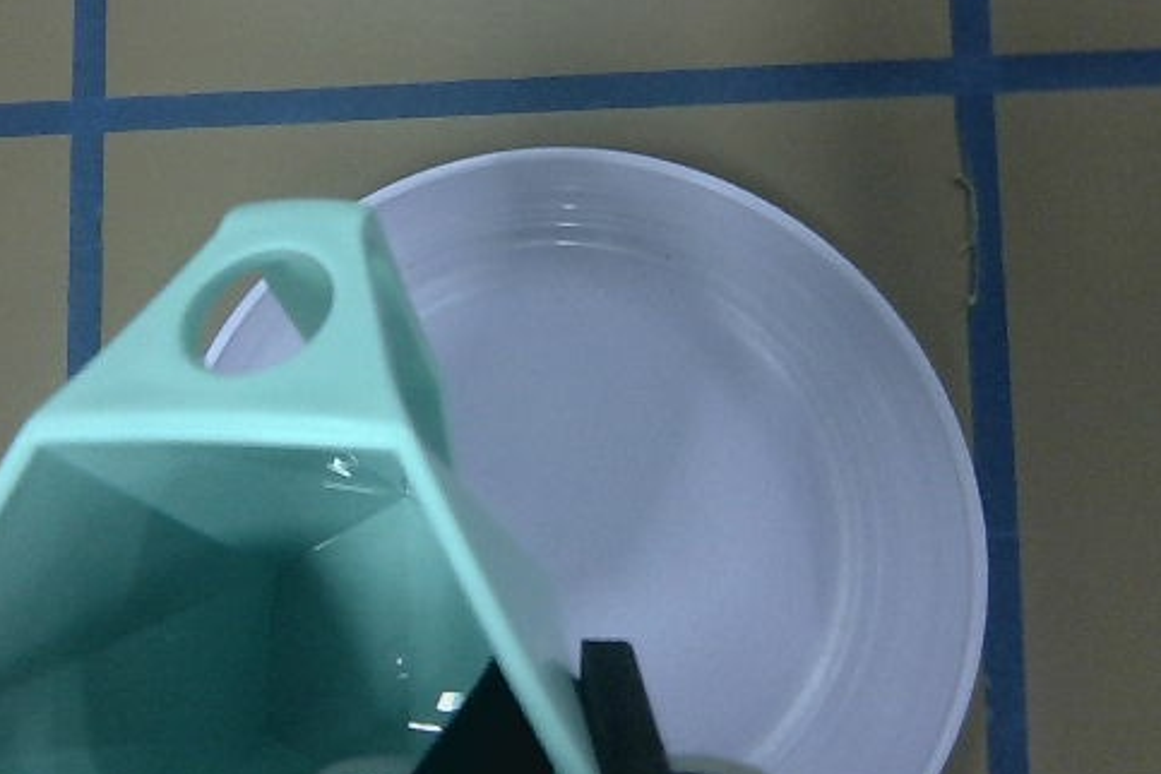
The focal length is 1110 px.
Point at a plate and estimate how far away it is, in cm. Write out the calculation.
Location: (703, 421)
Edges: (508, 152), (940, 768)
Apparent size = sqrt((940 - 508)^2 + (768 - 152)^2) = 752 px
Actual size: about 17.5 cm
Distance from the camera = focal length * actual size / apparent size = 1110 * 17.5 / 752 = 25.8 cm
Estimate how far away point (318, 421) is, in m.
0.16
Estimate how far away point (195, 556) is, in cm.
18.8
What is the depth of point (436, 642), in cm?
23.2
